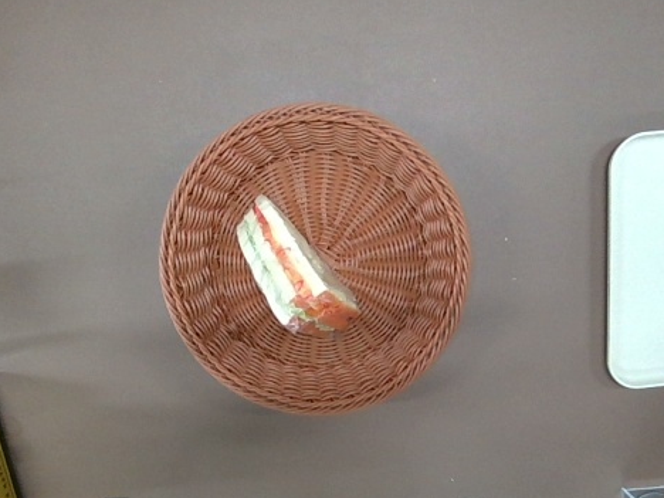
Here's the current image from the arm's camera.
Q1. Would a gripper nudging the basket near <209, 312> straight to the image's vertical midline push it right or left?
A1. Right.

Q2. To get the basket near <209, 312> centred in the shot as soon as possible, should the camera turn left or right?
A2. Left.

